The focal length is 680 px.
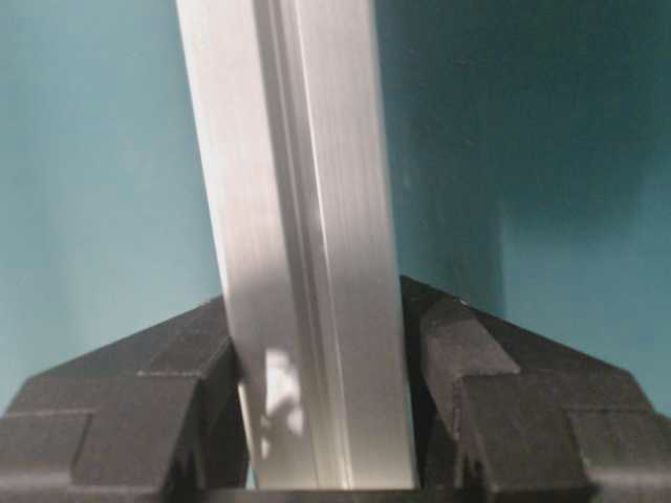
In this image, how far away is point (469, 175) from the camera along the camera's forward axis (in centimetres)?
18.5

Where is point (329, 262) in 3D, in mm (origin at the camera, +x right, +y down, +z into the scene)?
(0, 0, 106)

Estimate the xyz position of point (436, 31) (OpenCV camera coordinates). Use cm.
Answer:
(2.7, -5.8, 17.2)

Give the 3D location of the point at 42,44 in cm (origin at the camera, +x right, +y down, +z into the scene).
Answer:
(-7.5, -5.6, 17.7)

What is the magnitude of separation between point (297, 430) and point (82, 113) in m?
0.117

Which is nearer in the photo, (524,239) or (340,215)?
(340,215)

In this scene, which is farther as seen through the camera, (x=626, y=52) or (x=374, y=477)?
(x=626, y=52)

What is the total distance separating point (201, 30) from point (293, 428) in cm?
6.3

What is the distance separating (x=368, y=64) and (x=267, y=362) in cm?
4.8

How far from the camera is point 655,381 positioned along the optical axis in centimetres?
20.0

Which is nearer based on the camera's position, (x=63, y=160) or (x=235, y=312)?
(x=235, y=312)

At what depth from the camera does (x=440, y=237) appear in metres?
0.190

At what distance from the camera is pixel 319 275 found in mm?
108

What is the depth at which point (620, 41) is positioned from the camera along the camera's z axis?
0.561 ft

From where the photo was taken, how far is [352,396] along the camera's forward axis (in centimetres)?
11.0

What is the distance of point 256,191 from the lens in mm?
102

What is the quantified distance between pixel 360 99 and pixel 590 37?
0.323 ft

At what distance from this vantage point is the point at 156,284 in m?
0.199

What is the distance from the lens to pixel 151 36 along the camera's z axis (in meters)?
0.176

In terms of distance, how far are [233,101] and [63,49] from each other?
3.97 inches

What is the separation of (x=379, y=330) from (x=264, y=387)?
20 millimetres
